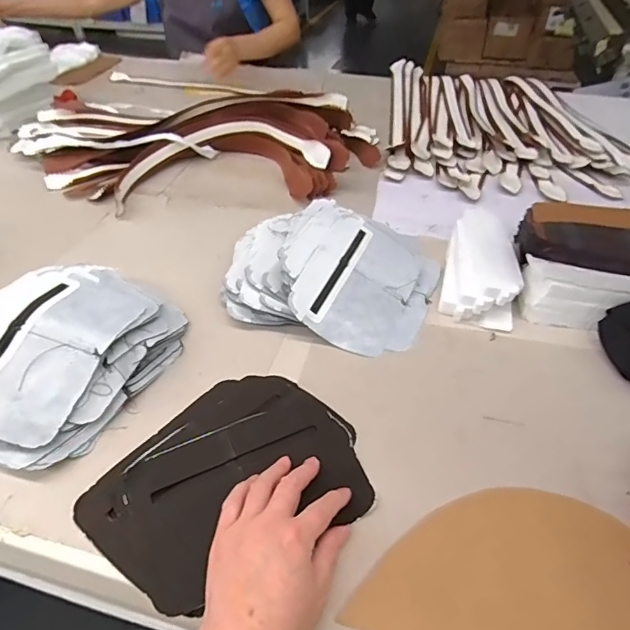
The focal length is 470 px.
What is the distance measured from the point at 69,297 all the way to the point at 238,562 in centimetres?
34.1

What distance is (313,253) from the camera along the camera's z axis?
0.577m

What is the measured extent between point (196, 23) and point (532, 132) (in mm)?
957

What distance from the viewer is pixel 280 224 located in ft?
2.160

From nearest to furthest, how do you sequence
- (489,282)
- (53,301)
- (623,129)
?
1. (53,301)
2. (489,282)
3. (623,129)

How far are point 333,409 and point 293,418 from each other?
45 mm

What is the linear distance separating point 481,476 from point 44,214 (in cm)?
77.6

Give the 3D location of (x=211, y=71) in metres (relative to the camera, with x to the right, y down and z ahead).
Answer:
(-0.253, -0.593, 1.139)

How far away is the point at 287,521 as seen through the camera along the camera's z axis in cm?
34.3

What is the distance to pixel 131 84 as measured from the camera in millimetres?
1206

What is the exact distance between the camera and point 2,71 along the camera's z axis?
0.938 m

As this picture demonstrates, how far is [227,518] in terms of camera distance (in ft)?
1.192

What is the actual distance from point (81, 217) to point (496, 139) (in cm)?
78.8

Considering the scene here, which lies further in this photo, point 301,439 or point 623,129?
point 623,129

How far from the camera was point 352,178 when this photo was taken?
85.2 centimetres

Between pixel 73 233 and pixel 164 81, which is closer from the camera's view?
pixel 73 233

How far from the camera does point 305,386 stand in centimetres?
50.5

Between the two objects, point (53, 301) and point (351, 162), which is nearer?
point (53, 301)

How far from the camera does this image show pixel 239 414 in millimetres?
458

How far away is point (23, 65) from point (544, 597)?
1.239 m

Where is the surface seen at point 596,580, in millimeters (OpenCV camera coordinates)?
(219, 207, 364)

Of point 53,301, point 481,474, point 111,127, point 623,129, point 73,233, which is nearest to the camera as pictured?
point 481,474

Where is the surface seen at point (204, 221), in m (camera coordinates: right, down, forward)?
(-0.181, -0.153, 0.764)
